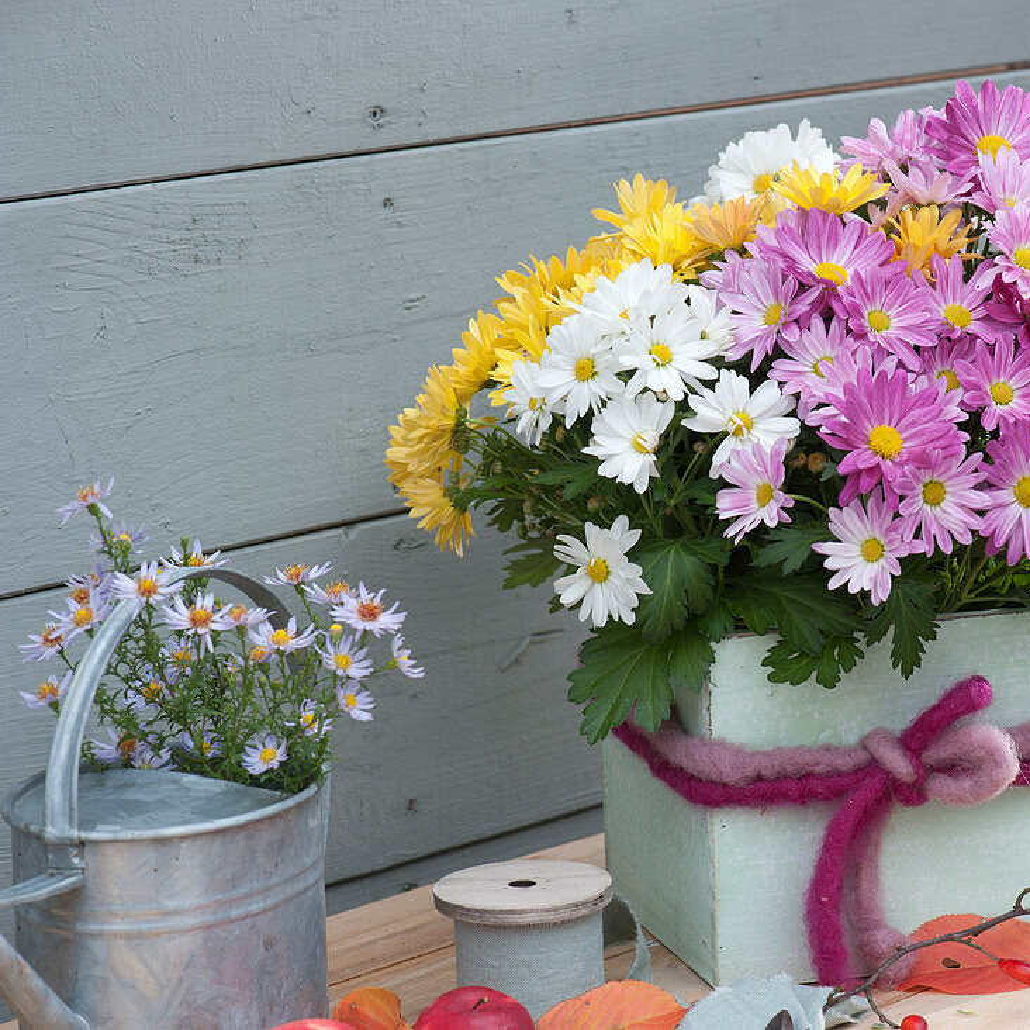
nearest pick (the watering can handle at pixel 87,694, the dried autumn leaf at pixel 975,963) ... watering can handle
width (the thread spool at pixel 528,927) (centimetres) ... 6.4
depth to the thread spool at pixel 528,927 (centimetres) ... 84.4
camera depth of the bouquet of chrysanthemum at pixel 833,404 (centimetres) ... 81.2
